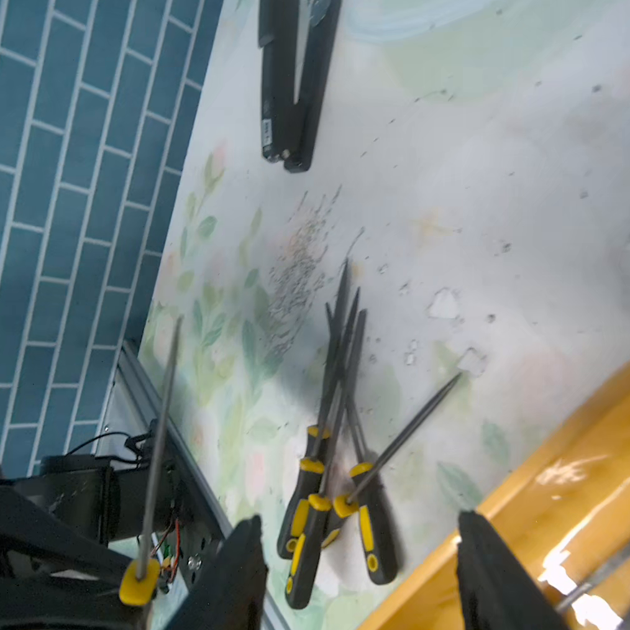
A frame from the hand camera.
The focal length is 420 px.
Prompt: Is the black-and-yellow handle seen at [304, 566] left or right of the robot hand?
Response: Left.

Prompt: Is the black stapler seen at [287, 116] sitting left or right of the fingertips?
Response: Left.

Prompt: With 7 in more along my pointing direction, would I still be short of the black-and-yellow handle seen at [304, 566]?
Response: No.

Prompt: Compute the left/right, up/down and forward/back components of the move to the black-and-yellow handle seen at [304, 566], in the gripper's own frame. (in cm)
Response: Left: 3 cm, down: 17 cm, forward: 10 cm.

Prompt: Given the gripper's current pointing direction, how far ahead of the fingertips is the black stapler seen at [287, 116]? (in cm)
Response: 31 cm.

